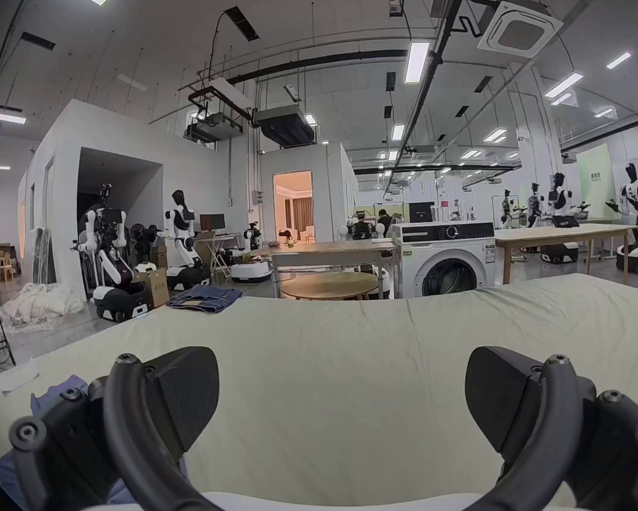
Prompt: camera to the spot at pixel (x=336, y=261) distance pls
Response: 1494 mm

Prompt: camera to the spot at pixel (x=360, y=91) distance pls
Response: 6412 mm

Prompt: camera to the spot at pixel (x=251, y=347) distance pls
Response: 587 mm

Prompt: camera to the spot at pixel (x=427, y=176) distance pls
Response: 7354 mm

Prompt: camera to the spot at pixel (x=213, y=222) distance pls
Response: 5103 mm

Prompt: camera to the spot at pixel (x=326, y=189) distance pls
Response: 6223 mm

